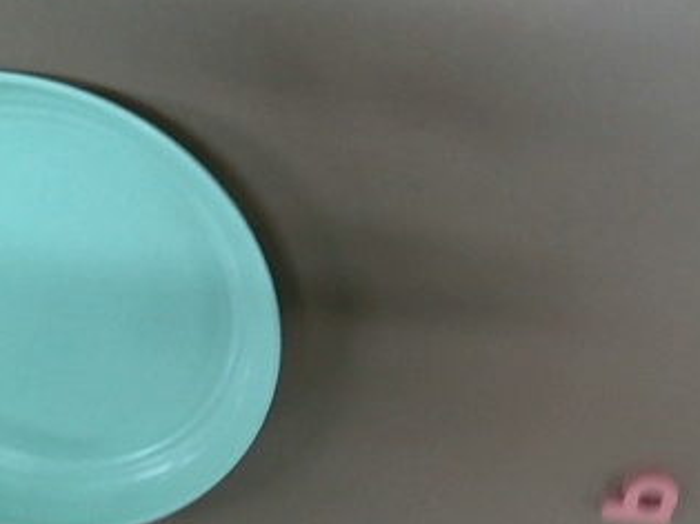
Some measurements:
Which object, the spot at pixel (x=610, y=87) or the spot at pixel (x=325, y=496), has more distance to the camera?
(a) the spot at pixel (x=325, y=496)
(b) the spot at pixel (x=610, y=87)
a
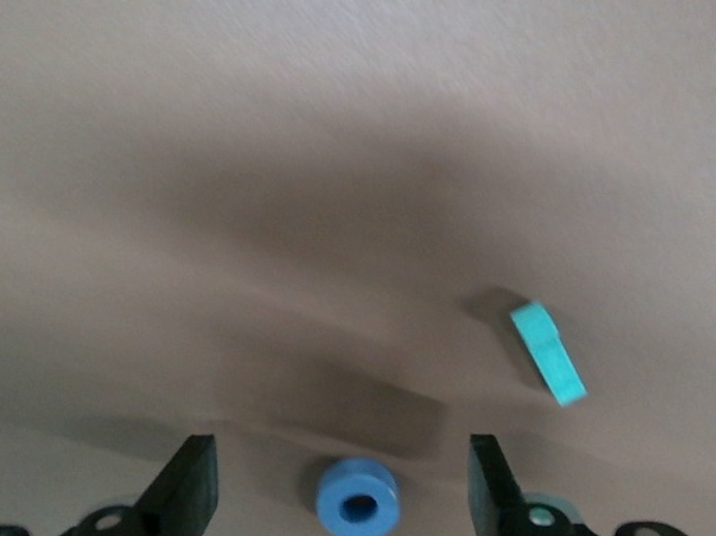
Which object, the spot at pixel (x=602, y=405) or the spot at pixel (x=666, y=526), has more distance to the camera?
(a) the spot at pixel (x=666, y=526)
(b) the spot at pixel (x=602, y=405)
b
